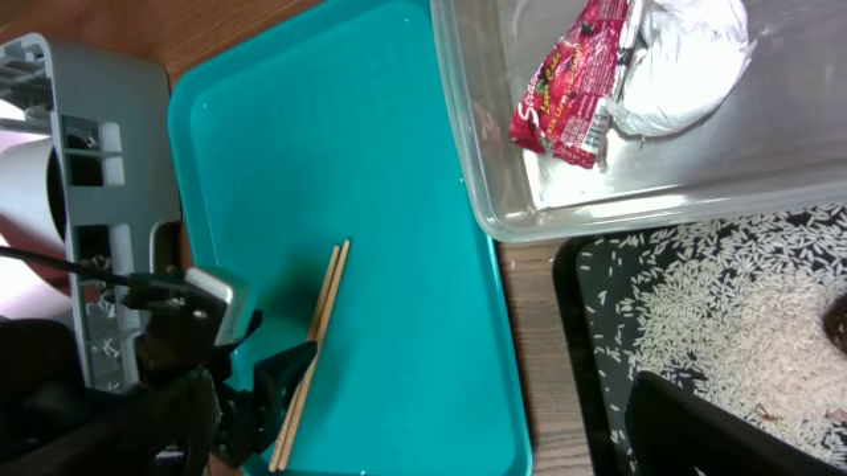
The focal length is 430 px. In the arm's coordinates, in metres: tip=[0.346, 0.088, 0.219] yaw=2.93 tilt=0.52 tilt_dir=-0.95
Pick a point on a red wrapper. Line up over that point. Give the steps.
Red wrapper: pixel (571, 79)
Spot straight below the gripper: (546, 260)
Offset right in the image ≈ 0.016 m
Offset up in the image ≈ 0.117 m
Image right, in the arm's axes = (cos(yaw), sin(yaw)) = (cos(2.93), sin(2.93)) = (-0.978, 0.210)
Image up, in the arm's axes = (-sin(yaw), cos(yaw)) = (-0.210, -0.978)
Move = offset right × image right + offset up × image up = 0.016 × (-0.978, 0.210) + 0.117 × (-0.210, -0.978) = (-0.040, -0.111) m
Goal = tip + move = (0.346, 0.088) + (-0.040, -0.111) = (0.306, -0.023) m
Length of the move = √((-0.040)² + (-0.111)²) = 0.118 m
Lined up to begin with (within 0.02 m)? 0.118 ≥ 0.02, so no
